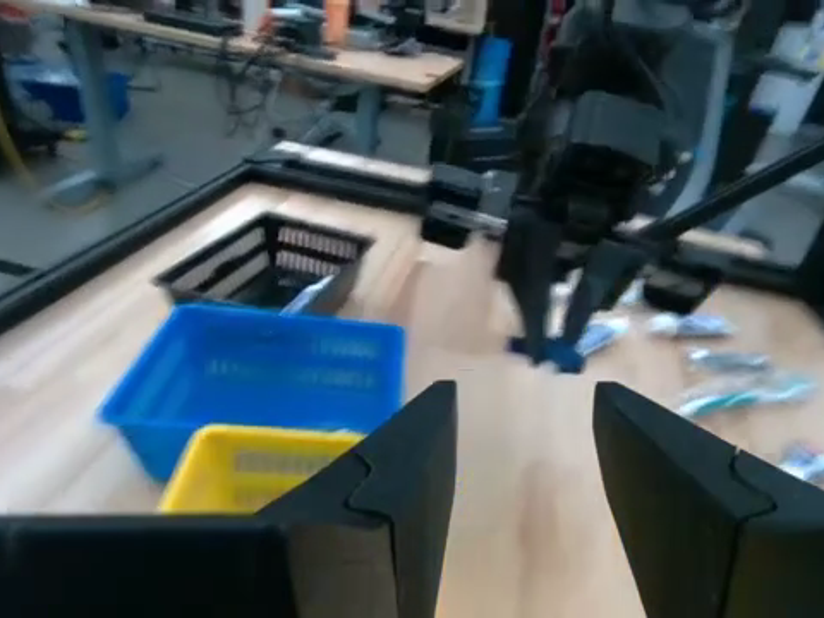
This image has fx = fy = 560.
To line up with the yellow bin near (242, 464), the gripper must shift left.
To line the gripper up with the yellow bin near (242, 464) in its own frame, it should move 5.3 inches left and 4.6 inches down.
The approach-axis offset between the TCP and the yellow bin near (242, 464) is 5.8 inches.
